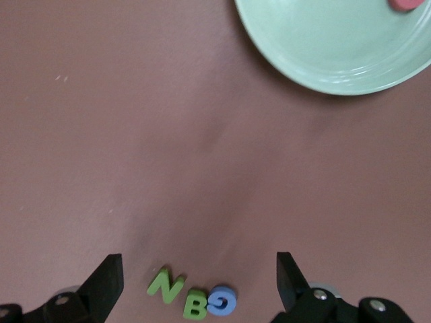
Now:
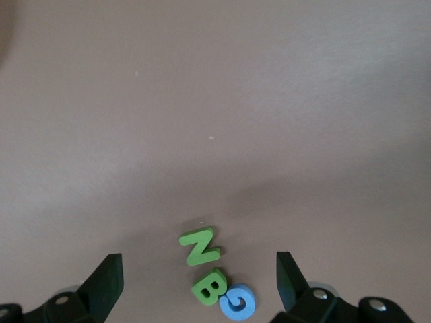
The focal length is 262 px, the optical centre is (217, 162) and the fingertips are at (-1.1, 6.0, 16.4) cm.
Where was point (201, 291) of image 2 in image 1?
[191, 313]
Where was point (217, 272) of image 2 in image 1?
[192, 293]
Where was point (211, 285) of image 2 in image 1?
[193, 304]
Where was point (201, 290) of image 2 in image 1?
[190, 312]
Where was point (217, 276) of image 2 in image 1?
[193, 295]
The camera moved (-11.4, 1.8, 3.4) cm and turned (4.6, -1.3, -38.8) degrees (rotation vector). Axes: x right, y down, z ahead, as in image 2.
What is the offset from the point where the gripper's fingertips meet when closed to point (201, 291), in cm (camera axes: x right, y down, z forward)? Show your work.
Match in image 1: (191, 313)
Lens distortion: small
Without the rotation = (191, 313) rotated by (-4.6, 1.3, 38.8) degrees = (96, 289)
Parallax in x = 96 - 201 = -105 px
Pixels from centre = 96 - 217 = -121 px
Depth = (focal length · move right - pixels from centre · move ahead) / parallax = (262 · (-11.4) - (-121) · 3.4) / (-105) = (-2986.8 - (-411.4)) / (-105) = -2575.4 / (-105) = 24.5 cm
Right of the camera = (x - centre x) · depth / focal length = (201 - 217) · 24.5 / 262 = -1.5 cm
Down from the camera = (y - centre y) · depth / focal length = (291 - 162) · 24.5 / 262 = 12.1 cm
Offset = (right, down, depth) - fingertips = (-1.5, 12.1, 24.5) - (-1.1, 6.0, 16.4) = (-0.4, 6.1, 8.1) cm
Would closing now pinch that exact spot? no
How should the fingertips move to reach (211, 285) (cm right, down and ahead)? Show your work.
Match in image 1: (193, 304)
Lens distortion: small
Without the rotation = (193, 304) rotated by (-4.6, 1.3, 38.8) degrees = (104, 283)
Parallax in x = 104 - 211 = -107 px
Pixels from centre = 104 - 217 = -113 px
Depth = (focal length · move right - pixels from centre · move ahead) / parallax = (262 · (-11.4) - (-113) · 3.4) / (-107) = (-2986.8 - (-384.2)) / (-107) = -2602.6 / (-107) = 24.3 cm
Right of the camera ≈ -0.6 cm
Down from the camera ≈ 11.6 cm
Offset = (right, down, depth) - fingertips = (-0.6, 11.6, 24.3) - (-1.1, 6.0, 16.4) = (0.5, 5.6, 7.9) cm
Would closing now pinch that exact spot? no
